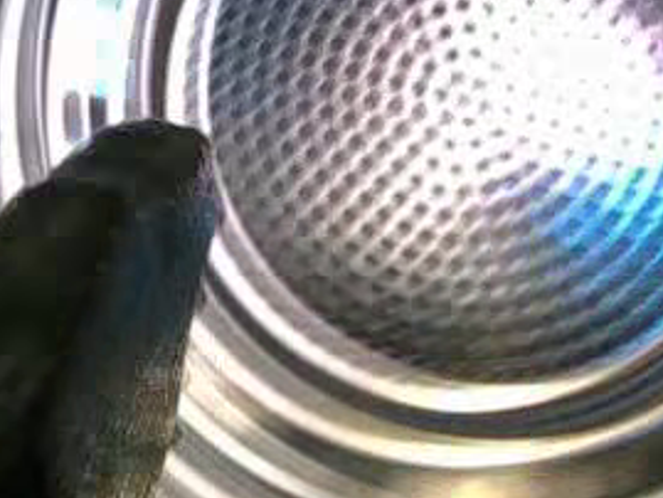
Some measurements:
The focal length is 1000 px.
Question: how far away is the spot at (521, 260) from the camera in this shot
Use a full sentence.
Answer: The depth of the spot at (521, 260) is 20.2in.

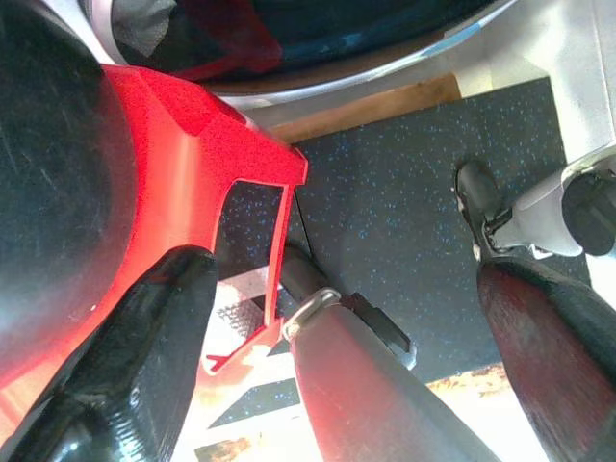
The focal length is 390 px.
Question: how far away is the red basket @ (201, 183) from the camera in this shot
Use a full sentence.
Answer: The depth of the red basket @ (201, 183) is 10.0in.

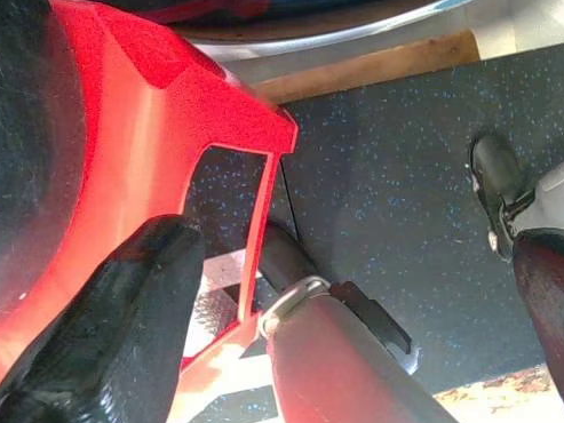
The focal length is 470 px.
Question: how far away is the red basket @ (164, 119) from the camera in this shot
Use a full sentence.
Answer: The depth of the red basket @ (164, 119) is 9.6in.

